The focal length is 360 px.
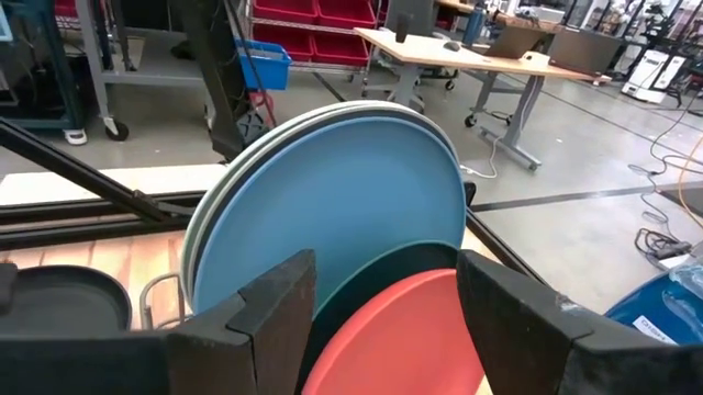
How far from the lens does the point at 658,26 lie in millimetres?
4483

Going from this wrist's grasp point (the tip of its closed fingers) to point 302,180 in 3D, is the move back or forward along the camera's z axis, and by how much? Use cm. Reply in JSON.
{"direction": "forward", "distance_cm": 15.0}

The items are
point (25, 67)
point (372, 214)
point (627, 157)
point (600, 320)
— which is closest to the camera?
point (600, 320)

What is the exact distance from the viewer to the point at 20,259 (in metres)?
0.434

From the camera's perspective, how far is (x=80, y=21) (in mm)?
1763

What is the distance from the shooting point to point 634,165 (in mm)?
3186

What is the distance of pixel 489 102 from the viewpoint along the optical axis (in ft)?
11.589

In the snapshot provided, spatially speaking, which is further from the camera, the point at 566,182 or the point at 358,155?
the point at 566,182

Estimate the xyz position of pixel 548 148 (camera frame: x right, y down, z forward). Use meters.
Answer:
(1.753, -0.445, 3.169)

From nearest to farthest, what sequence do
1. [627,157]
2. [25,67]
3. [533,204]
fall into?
[25,67]
[533,204]
[627,157]

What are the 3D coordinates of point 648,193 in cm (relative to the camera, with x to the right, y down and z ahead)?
(231.7, -3.6, 275.8)

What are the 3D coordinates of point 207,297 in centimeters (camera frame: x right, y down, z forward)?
(-10.0, 6.9, 24.3)

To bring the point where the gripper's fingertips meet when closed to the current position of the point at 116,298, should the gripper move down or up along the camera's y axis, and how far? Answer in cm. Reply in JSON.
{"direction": "down", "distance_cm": 9.4}

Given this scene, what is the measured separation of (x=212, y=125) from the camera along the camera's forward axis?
46.6 cm

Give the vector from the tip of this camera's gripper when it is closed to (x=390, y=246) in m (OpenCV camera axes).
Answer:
(0.023, 0.025, 0.211)

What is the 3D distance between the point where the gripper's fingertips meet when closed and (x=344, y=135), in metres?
0.164

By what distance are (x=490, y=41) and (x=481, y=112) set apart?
803 millimetres

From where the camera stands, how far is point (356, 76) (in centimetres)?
364.3

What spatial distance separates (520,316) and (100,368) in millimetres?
69

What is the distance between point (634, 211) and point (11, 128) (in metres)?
3.181

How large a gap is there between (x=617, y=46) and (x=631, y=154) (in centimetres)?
151.6

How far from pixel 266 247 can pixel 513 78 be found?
3.651m

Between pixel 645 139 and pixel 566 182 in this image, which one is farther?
pixel 645 139

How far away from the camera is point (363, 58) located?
11.070 ft

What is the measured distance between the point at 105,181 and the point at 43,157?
0.067 meters

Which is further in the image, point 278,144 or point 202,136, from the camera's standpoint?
point 202,136

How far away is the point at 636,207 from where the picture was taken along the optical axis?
254.9 cm
